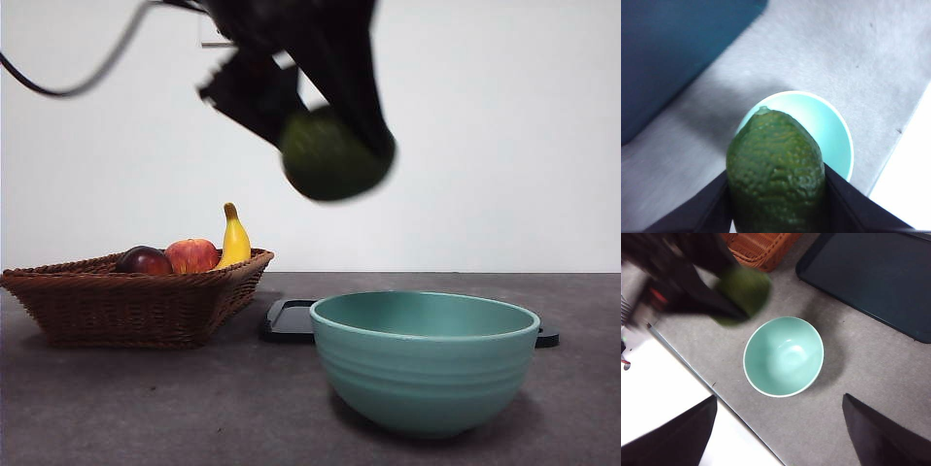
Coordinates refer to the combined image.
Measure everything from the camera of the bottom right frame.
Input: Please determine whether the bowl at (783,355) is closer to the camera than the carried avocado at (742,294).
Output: no
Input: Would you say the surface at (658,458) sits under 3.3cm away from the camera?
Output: no
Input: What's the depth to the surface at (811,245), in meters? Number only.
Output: 0.419
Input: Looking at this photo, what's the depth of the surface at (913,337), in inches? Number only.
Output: 12.2
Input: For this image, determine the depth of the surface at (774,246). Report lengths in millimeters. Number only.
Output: 370
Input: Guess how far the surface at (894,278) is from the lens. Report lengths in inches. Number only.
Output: 13.7
